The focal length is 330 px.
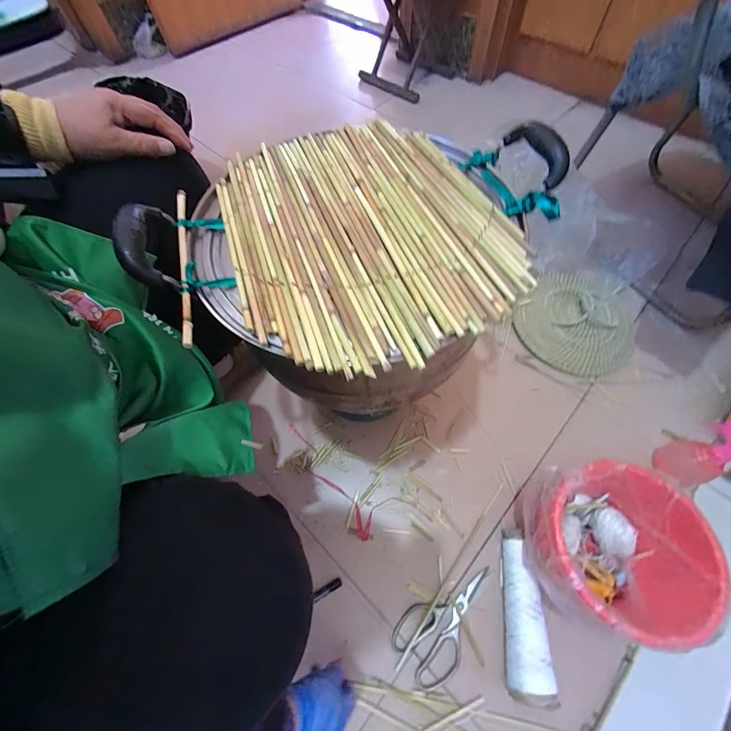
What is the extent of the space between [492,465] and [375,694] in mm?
421

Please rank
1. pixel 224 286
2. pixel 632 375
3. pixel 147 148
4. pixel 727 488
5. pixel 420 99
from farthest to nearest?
1. pixel 420 99
2. pixel 632 375
3. pixel 727 488
4. pixel 147 148
5. pixel 224 286

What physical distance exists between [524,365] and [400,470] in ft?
1.259

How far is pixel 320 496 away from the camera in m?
0.656

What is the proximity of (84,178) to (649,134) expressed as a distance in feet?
4.935

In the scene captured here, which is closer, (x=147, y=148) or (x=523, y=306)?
(x=147, y=148)

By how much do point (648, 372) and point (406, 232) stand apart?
2.461 feet

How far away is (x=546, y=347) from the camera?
76.4cm

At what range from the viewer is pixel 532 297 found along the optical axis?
2.637 feet

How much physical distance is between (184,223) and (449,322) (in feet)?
1.011

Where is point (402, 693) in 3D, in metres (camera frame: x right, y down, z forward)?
(0.060, 0.513, 0.521)

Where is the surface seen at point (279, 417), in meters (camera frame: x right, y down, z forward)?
(-0.191, 0.114, 0.741)

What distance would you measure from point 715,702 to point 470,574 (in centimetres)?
37.9

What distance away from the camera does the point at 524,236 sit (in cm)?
32.9

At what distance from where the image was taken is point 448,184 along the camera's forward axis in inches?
14.88

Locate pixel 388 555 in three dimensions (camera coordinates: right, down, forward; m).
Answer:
(0.045, 0.351, 0.610)

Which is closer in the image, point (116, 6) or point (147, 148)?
point (147, 148)

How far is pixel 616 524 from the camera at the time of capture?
1.764 ft

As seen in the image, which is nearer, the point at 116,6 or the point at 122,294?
the point at 122,294

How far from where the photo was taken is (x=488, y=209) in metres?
0.356

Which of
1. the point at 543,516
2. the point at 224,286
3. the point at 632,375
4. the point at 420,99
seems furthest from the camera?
the point at 420,99

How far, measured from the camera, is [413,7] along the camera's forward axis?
115.3 centimetres

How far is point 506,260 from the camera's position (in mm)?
318
